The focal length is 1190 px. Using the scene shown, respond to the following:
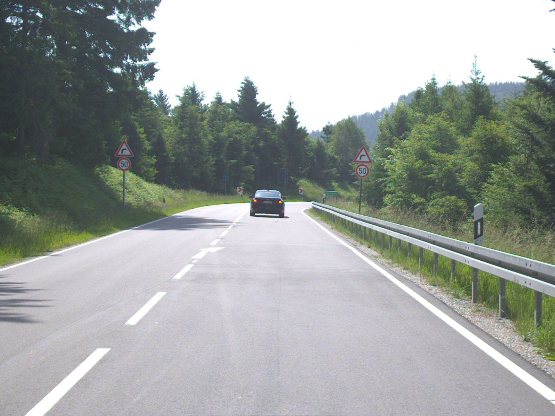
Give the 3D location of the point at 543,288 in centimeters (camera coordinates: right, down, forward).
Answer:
(277, 83, 1238)

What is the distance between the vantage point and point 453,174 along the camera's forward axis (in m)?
56.3

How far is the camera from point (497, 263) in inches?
602

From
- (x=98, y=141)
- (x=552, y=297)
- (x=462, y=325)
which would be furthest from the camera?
(x=98, y=141)

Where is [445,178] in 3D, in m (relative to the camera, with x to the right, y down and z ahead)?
(8.26, -1.44, 58.41)

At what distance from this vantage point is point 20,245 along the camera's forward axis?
27.7 metres

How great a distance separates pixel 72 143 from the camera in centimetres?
5222

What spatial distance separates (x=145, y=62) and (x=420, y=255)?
4612 cm

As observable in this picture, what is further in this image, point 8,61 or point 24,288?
point 8,61

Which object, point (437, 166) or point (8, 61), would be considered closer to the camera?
point (8, 61)

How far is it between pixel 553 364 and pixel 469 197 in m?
44.6

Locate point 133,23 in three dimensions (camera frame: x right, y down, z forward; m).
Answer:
(-7.99, -10.18, 65.99)

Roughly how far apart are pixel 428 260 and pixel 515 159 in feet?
108

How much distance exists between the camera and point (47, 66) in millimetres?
52992

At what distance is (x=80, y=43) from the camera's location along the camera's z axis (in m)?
53.9

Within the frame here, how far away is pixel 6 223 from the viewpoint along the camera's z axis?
1264 inches

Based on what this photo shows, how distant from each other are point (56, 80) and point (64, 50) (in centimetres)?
369

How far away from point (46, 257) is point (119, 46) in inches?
1664

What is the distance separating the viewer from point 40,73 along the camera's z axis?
50945 mm

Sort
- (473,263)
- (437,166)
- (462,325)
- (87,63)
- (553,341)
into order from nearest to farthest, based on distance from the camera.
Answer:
1. (553,341)
2. (462,325)
3. (473,263)
4. (87,63)
5. (437,166)

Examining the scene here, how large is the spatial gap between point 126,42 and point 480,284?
159 feet

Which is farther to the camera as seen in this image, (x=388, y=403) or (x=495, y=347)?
(x=495, y=347)

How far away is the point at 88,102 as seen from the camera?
217ft
